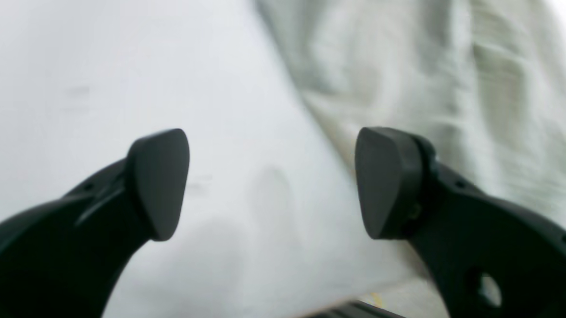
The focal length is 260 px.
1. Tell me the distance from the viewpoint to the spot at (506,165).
8.2 in.
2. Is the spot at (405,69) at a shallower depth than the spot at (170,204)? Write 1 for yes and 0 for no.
0
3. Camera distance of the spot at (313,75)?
8.4 in.
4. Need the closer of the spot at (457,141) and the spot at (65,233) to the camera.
The spot at (65,233).
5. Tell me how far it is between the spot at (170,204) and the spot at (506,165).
9.7 in.
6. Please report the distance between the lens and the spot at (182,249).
6.3 in.
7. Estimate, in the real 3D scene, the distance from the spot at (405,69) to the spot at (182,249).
8.8 in.
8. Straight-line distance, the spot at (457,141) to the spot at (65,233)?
9.5 in.
